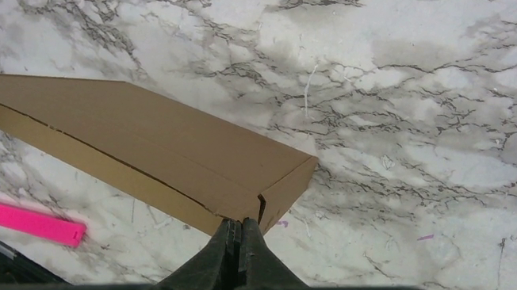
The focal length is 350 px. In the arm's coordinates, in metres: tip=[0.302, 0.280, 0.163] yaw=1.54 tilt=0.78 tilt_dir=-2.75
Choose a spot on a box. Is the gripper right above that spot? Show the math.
Box: pixel (204, 169)
Going straight down, the gripper lands at: (277, 201)
Offset right in the picture ~ -0.038 m
Offset up in the picture ~ 0.018 m
Picture right, in the arm's axes = (cos(yaw), sin(yaw)) = (cos(1.54), sin(1.54)) = (0.031, 1.000)
Picture up, in the arm's axes = (-sin(yaw), cos(yaw)) = (-1.000, 0.031)
Move = offset right * picture right + offset up * picture up = -0.038 * (0.031, 1.000) + 0.018 * (-1.000, 0.031) = (-0.019, -0.037) m
Goal = tip + move = (0.302, 0.280) + (-0.019, -0.037) = (0.283, 0.243) m
Distance to move = sqrt((-0.019)**2 + (-0.037)**2) = 0.042 m
Lined up (within 0.02 m)? 0.042 >= 0.02, so no
